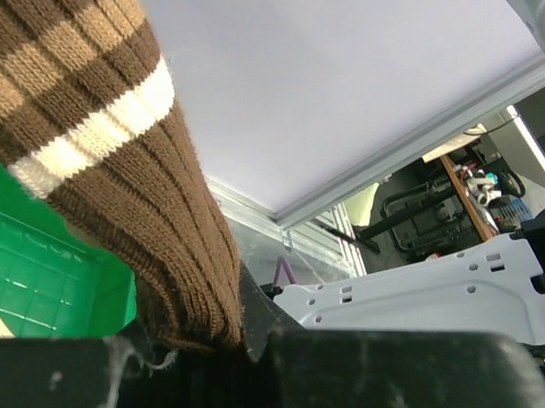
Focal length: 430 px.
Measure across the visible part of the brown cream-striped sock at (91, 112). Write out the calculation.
Physical size ≈ 2.6 cm
Endpoints: (17, 178), (160, 51)
Apparent size = √((160 − 17)² + (178 − 51)²) = 191 px
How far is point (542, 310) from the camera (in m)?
0.259
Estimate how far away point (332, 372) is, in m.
0.032
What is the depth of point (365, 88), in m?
0.563
